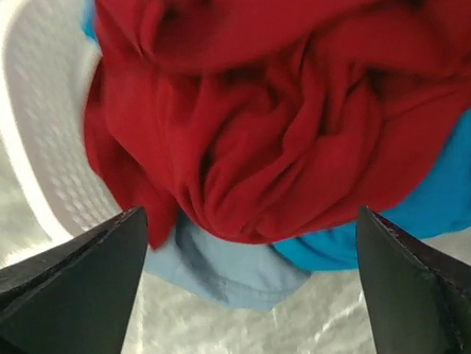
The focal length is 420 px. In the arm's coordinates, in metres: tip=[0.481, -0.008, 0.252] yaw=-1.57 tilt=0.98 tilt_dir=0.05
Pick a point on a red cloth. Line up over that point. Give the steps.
Red cloth: pixel (284, 81)
Where the gripper would land: (263, 213)
Error right in the image ~ 0.009 m
Error up in the image ~ 0.073 m
Image right, in the arm's axes = (cos(yaw), sin(yaw)) = (cos(-1.57), sin(-1.57)) = (0.001, -1.000)
Image up, in the arm's axes = (-sin(yaw), cos(yaw)) = (1.000, 0.001)
Move = error right * image right + error up * image up = 0.009 * (0.001, -1.000) + 0.073 * (1.000, 0.001) = (0.073, -0.009) m
Target = tip + move = (0.481, -0.008) + (0.073, -0.009) = (0.554, -0.017) m
Distance to move = sqrt(0.073**2 + (-0.009)**2) = 0.074 m
Already lined up (within 0.02 m)? 0.074 >= 0.02, so no
